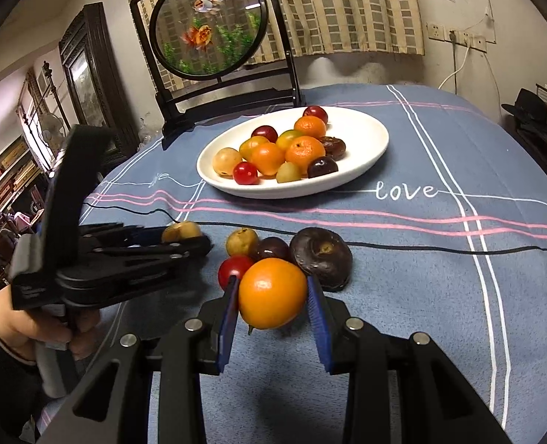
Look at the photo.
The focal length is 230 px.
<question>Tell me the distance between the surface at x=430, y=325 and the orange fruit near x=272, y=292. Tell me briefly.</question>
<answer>Straight line: 106 mm.</answer>
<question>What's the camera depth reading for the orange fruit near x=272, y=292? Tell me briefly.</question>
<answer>About 105 mm from the camera.</answer>
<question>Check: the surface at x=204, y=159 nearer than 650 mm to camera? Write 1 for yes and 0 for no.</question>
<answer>1</answer>
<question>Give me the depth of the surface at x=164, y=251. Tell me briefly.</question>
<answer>Approximately 135 mm.</answer>
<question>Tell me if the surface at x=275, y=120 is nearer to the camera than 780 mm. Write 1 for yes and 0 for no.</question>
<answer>1</answer>
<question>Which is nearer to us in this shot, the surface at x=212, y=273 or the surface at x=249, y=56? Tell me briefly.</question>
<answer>Closer: the surface at x=212, y=273</answer>
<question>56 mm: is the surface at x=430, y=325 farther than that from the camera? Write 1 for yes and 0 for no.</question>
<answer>1</answer>
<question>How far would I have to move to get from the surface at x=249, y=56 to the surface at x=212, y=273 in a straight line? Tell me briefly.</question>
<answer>Approximately 442 mm.</answer>
